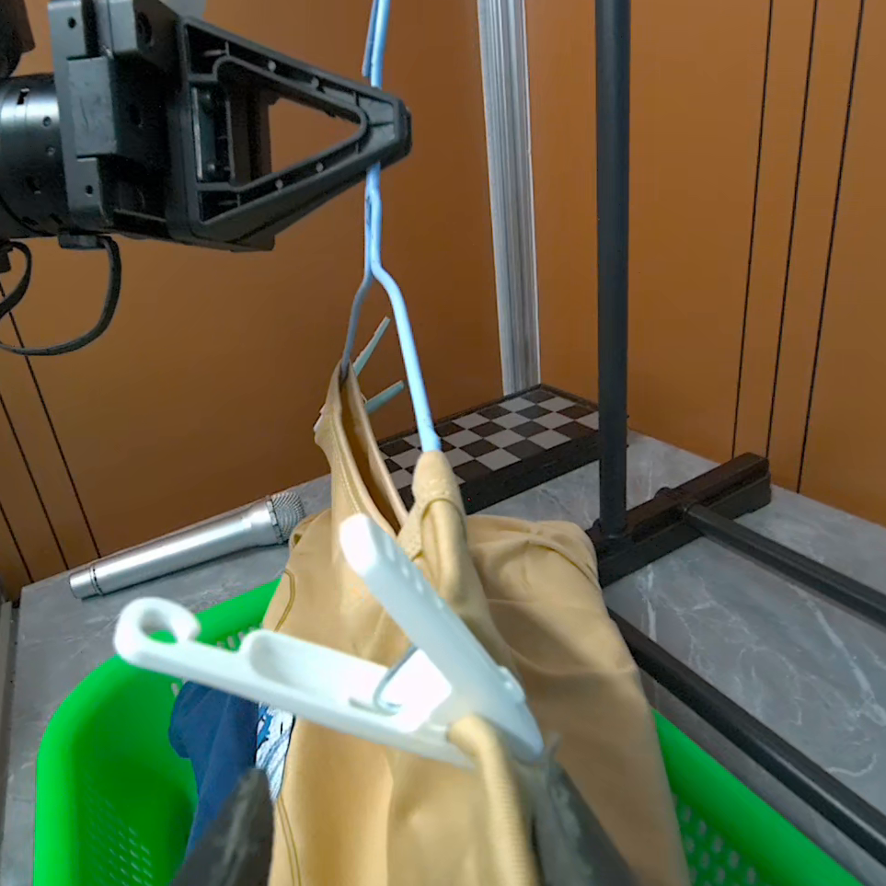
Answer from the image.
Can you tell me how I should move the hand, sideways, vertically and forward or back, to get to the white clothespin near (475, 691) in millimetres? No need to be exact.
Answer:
right: 10 millimeters, up: 14 millimeters, forward: 7 millimeters
